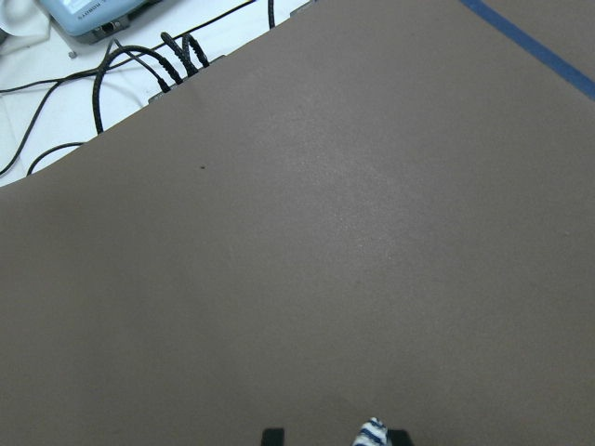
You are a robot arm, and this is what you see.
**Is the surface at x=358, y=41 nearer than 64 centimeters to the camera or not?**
Yes

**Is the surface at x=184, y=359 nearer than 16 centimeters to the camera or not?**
No

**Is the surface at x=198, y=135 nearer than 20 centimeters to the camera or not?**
No

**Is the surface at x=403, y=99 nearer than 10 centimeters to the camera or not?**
No

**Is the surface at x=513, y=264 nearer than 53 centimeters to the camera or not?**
Yes

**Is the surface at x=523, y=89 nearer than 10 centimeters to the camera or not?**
No

